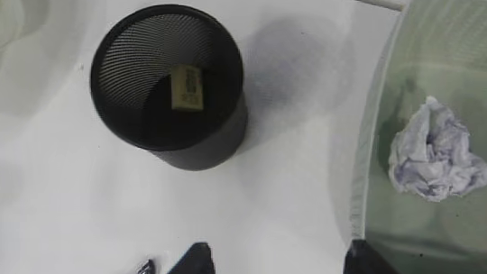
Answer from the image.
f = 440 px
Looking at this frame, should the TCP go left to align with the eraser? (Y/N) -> Y
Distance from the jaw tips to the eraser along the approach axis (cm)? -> 22.0
